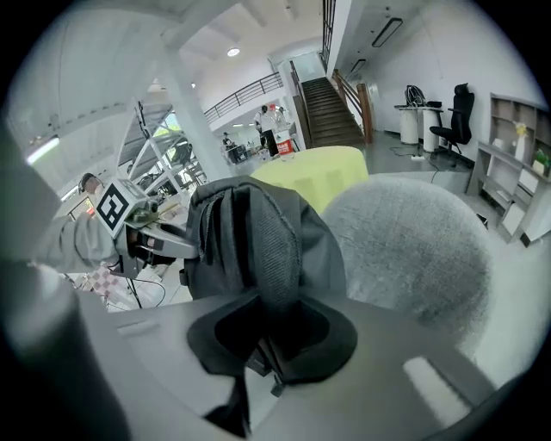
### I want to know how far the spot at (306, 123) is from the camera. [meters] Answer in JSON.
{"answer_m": 2.56}

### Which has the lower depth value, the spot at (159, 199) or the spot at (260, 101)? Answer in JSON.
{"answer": "spot at (159, 199)"}

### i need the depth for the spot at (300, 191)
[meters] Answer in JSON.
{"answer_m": 0.45}

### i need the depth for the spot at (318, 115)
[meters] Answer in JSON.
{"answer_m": 3.13}

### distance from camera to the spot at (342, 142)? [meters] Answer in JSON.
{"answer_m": 2.59}

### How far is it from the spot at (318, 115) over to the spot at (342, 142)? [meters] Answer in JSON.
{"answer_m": 1.41}

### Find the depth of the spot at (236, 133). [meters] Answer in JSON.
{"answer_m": 7.27}

